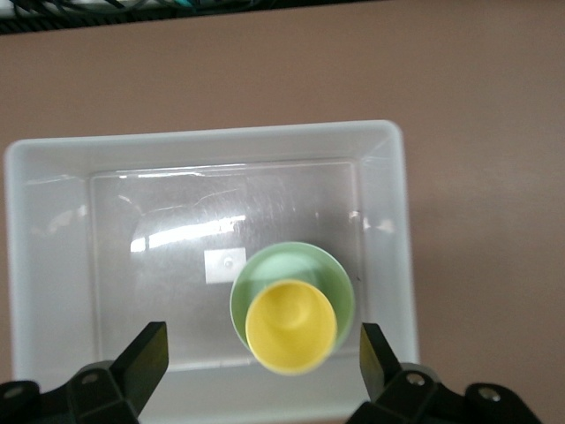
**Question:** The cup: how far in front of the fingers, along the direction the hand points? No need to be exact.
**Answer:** around 17 cm

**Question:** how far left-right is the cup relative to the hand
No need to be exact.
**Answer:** 2 cm to the right

